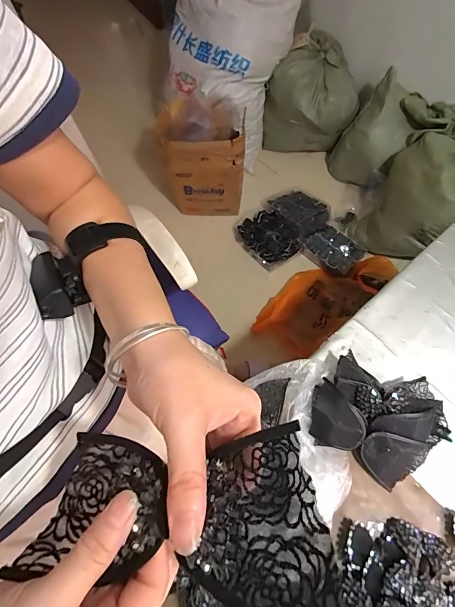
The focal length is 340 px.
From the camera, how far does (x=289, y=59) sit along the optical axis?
1399 mm

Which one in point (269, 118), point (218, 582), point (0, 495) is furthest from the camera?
point (269, 118)

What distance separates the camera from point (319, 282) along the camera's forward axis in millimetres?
1404

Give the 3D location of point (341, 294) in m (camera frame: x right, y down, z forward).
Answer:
(0.475, -0.048, 1.341)

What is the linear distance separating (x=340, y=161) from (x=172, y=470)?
1.759 metres

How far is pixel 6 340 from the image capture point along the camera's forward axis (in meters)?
0.278

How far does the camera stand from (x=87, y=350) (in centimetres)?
35.9

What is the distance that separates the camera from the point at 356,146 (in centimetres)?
149.5

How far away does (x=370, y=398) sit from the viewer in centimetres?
58.9

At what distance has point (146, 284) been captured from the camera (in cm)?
28.4

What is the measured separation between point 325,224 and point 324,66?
0.743 meters

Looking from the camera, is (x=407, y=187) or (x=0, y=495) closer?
(x=0, y=495)

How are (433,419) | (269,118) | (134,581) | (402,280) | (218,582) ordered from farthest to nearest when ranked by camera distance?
(269,118), (402,280), (433,419), (134,581), (218,582)

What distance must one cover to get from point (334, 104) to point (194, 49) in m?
0.684

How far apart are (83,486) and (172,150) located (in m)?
1.309

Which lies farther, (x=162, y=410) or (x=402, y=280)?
(x=402, y=280)

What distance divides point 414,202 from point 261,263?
0.692 m

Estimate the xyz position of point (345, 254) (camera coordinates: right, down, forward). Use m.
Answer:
(0.546, -0.233, 1.469)

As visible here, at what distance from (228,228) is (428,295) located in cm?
108.4

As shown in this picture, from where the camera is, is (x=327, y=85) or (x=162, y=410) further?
(x=327, y=85)

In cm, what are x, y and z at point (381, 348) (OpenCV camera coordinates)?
(31.3, 8.4, 65.9)

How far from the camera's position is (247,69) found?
135.7 cm

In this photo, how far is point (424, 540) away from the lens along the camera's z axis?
1.753 ft
